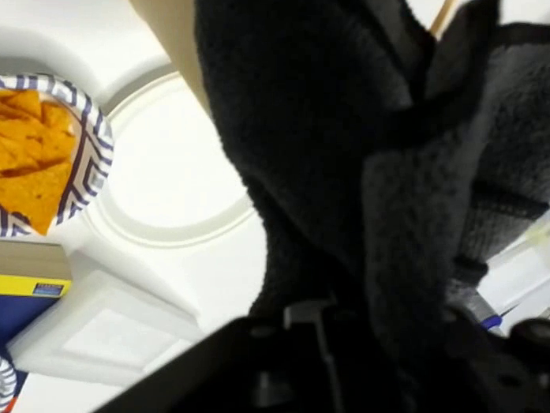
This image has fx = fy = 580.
[INFO] lens-to-spot at 336,407 distance (centimetres): 9.0
[INFO] shallower of the spot at 75,332 and the spot at 402,369: spot at 402,369
[INFO] depth order the spot at 132,270 vs the spot at 43,129 - farther: spot at 132,270
[INFO] the spot at 43,129 to the spot at 179,372 straight line (centimetres): 39.2
[INFO] Euclidean the spot at 164,323–the spot at 132,270 (centimetres): 7.0
[INFO] less depth (the spot at 164,323 vs the spot at 179,372): spot at 179,372
